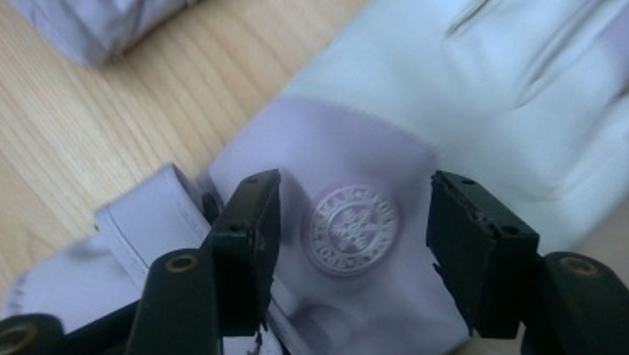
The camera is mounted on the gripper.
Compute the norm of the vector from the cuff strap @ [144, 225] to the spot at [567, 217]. 0.125 meters
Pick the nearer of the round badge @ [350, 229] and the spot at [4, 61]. The round badge @ [350, 229]
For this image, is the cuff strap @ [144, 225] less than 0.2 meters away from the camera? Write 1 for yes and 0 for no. 1
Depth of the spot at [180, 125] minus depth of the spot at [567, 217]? 0.052 meters
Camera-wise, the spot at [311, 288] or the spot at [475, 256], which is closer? The spot at [475, 256]
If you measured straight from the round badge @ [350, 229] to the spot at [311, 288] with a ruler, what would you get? 0.023 meters
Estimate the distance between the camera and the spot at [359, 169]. 0.120 meters
